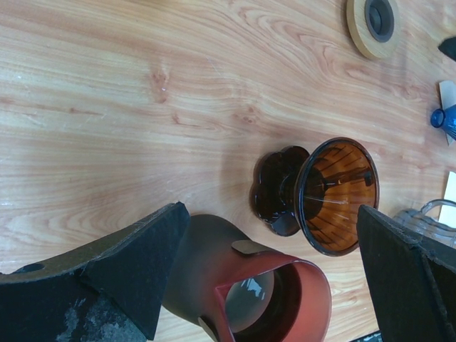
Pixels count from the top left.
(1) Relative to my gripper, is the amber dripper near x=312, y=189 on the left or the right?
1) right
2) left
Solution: 1) right
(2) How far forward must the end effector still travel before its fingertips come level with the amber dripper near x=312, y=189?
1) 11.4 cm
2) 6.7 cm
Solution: 1) 11.4 cm
